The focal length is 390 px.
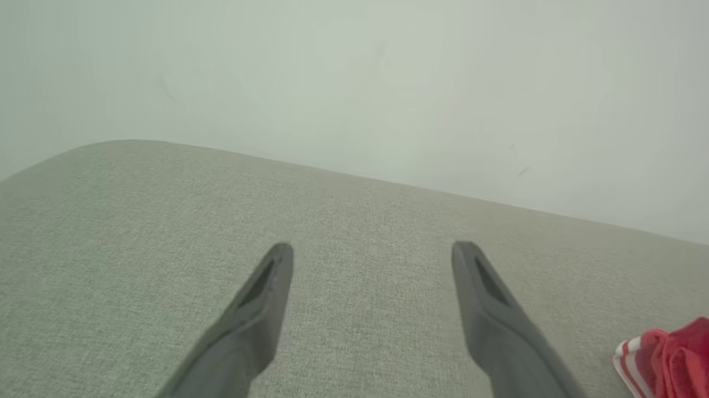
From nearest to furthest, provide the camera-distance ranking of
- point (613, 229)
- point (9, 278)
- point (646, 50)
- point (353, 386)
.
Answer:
point (353, 386), point (9, 278), point (613, 229), point (646, 50)

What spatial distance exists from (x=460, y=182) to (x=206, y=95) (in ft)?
1.392

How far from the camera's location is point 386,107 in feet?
1.999

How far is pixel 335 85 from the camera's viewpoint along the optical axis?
603 millimetres

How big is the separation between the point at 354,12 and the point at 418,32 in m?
0.093

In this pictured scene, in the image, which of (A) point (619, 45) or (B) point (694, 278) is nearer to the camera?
(B) point (694, 278)

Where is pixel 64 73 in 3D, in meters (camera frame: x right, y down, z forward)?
(-0.443, -0.192, 0.617)

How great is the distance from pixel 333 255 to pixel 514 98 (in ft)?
1.421

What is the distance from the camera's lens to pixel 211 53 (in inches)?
23.43

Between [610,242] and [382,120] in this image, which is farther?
[382,120]

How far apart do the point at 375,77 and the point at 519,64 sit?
0.208m

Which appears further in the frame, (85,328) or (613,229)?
(613,229)

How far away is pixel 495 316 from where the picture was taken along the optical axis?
7.8 centimetres

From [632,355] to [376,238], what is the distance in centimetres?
20.1

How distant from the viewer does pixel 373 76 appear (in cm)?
59.4

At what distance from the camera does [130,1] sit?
57.4cm

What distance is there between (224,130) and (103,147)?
205 millimetres

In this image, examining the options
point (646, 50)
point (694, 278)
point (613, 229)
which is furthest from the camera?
point (646, 50)

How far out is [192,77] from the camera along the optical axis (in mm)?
609

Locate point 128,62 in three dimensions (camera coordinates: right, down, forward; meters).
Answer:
(-0.335, -0.202, 0.606)

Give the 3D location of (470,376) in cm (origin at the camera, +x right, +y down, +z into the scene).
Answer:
(7.0, 10.6, 21.8)

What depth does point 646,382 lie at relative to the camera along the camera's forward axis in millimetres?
217

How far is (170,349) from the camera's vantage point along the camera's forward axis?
0.687 feet
